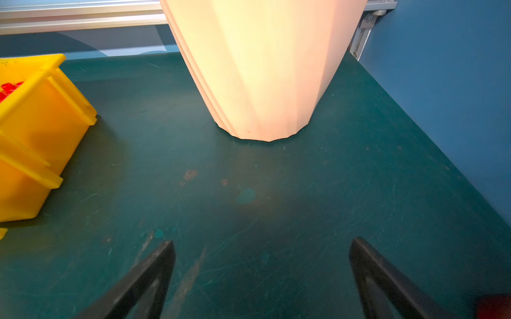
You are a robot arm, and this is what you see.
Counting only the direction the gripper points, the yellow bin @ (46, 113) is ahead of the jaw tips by 12.6 centimetres.
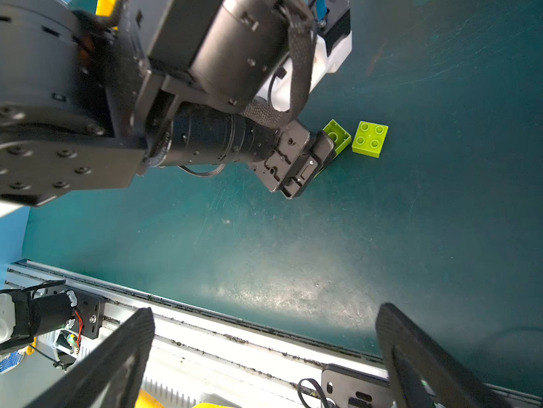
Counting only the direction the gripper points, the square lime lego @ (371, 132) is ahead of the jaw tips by 21.4 centimetres.
